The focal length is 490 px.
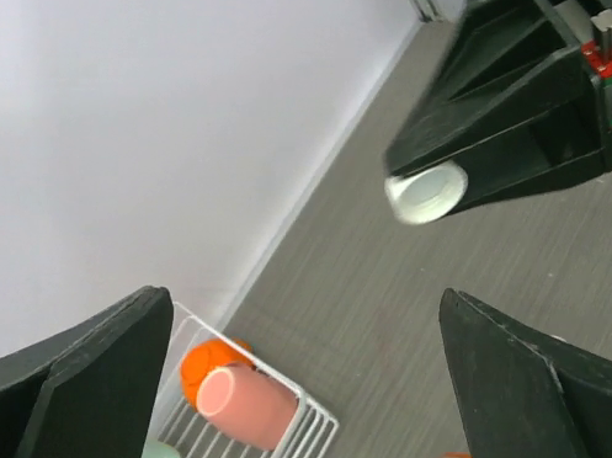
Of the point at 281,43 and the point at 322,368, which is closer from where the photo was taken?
the point at 322,368

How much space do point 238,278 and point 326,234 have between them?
0.179 metres

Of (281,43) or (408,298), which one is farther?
(281,43)

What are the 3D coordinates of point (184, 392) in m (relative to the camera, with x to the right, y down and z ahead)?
(-0.170, 0.229, 0.674)

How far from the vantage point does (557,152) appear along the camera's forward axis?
20.4cm

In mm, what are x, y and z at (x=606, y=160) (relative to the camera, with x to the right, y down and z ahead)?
(127, -29, 200)

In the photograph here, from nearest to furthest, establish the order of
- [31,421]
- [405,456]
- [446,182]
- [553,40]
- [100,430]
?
[31,421], [100,430], [553,40], [446,182], [405,456]

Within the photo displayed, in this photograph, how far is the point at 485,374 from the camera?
0.367ft

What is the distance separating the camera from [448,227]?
620mm

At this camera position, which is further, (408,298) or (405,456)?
(408,298)

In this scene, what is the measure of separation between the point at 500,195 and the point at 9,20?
0.577 metres

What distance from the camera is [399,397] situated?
0.546 m

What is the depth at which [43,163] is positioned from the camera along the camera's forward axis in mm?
600

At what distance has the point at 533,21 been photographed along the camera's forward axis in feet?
0.617

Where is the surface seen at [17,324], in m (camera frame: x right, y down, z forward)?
(-0.374, 0.124, 0.628)

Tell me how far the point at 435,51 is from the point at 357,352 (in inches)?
20.56

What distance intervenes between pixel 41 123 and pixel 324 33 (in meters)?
0.450

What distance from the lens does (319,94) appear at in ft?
2.697

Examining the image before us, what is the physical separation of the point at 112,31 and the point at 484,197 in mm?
561

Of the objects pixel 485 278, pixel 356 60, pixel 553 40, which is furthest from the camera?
pixel 356 60

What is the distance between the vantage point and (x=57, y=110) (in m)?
0.594

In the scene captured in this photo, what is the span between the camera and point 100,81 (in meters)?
0.615

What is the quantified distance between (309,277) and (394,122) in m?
0.287
